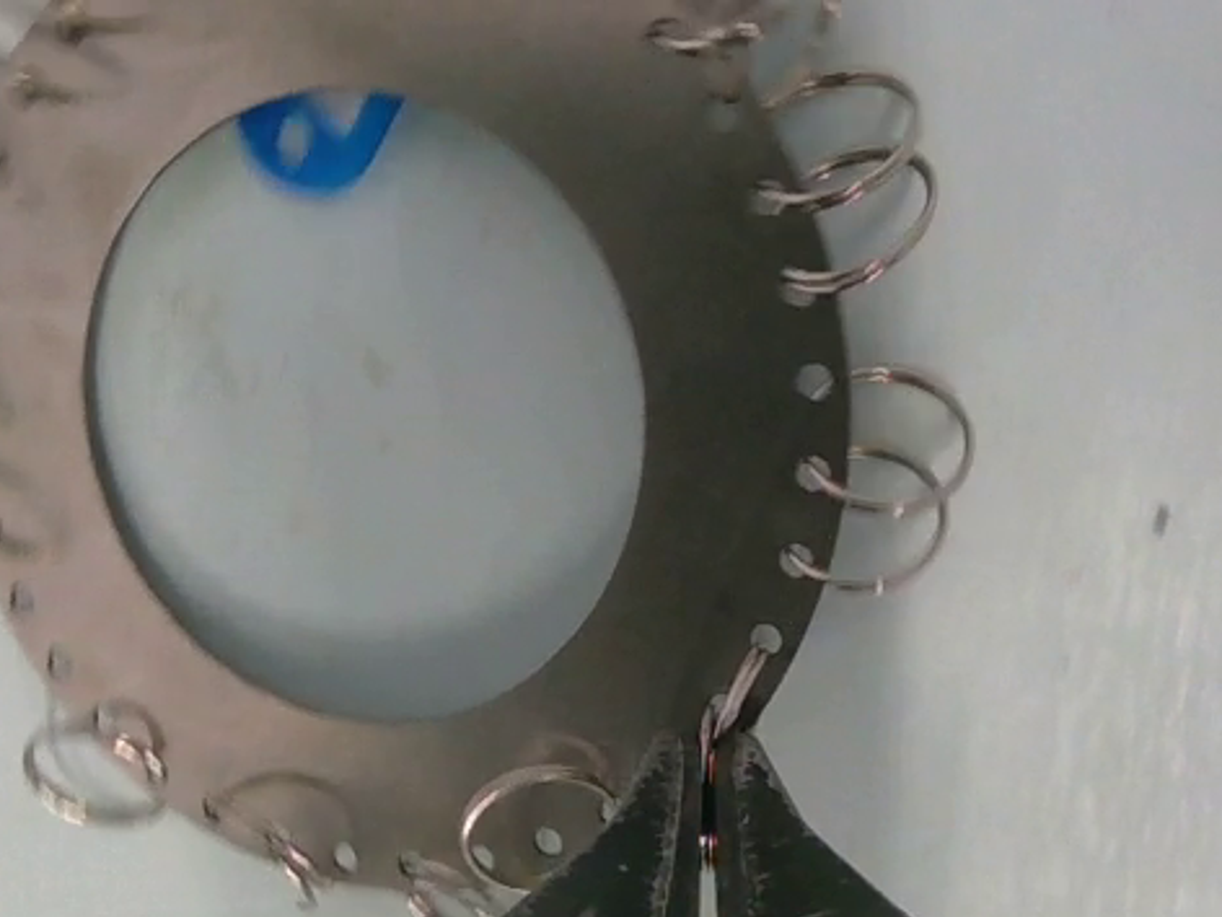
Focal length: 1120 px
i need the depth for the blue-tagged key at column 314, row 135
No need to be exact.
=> 15 cm.
